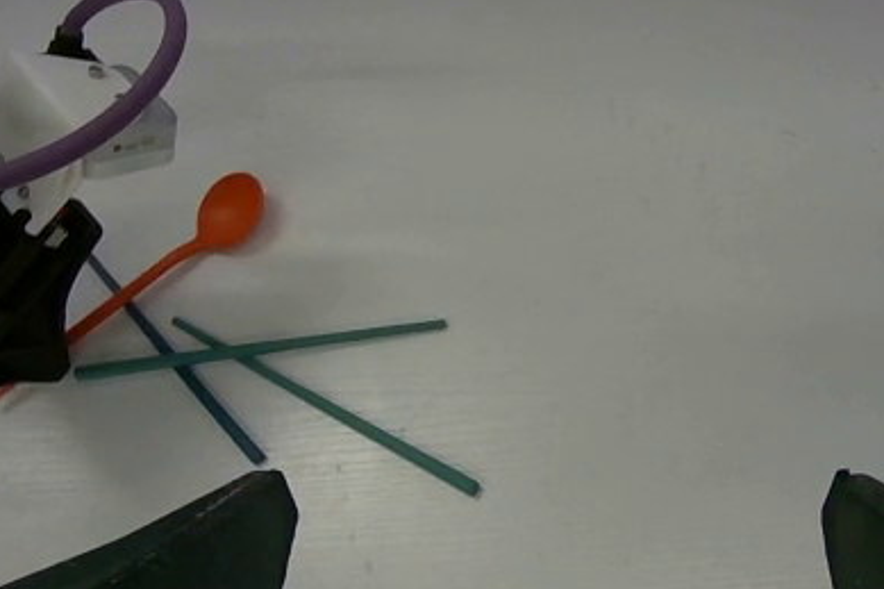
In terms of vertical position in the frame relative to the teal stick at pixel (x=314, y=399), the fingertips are further down.
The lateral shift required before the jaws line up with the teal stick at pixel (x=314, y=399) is 0.119 m left.
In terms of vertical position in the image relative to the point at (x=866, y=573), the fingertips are further up.
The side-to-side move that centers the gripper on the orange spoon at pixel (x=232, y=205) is 0.169 m left.
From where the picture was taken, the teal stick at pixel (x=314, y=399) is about 0.445 m away.
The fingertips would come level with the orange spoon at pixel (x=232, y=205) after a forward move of 0.287 m.
